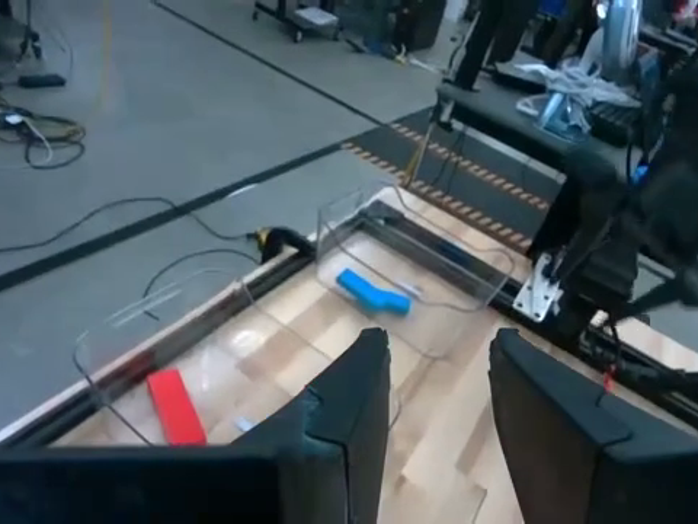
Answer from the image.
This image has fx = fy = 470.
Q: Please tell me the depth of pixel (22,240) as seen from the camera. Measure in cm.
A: 180.4 centimetres
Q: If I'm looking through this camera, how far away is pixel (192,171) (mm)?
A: 2375 millimetres
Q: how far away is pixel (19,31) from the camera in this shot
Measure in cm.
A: 282.8 centimetres
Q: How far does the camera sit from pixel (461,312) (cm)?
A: 69.7 centimetres
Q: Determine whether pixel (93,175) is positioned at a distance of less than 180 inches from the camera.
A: yes
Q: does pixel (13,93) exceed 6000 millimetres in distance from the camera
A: no
